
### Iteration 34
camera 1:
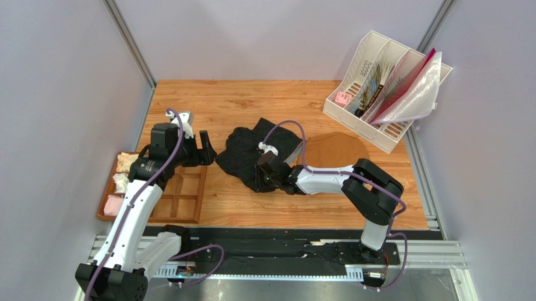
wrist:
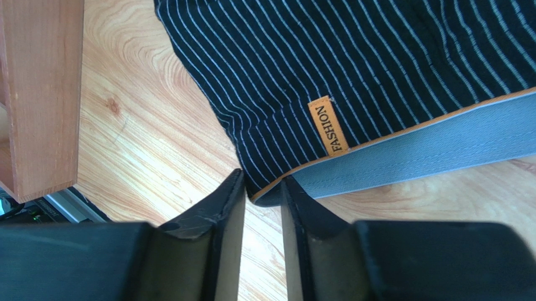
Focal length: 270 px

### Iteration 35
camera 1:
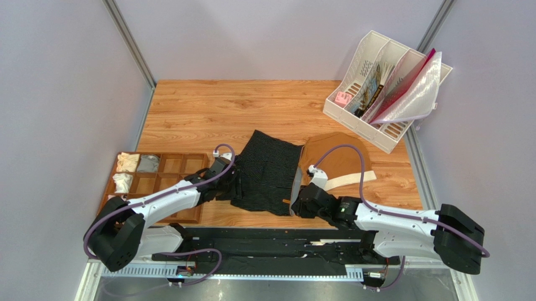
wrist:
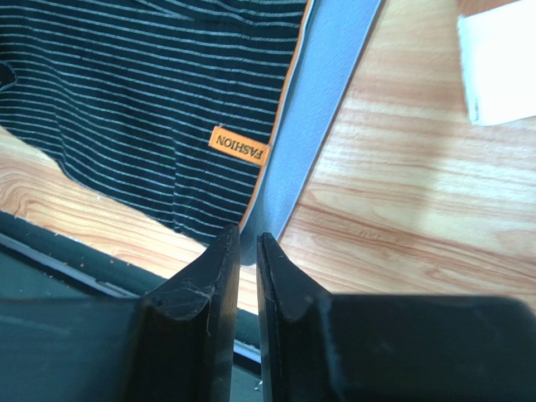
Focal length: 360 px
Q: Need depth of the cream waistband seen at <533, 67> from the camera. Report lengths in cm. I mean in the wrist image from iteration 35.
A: It's roughly 11.6 cm from the lens.
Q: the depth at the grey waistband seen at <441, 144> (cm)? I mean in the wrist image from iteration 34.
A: About 11.6 cm from the camera.
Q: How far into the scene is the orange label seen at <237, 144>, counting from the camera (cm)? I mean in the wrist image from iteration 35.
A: 17.3 cm.
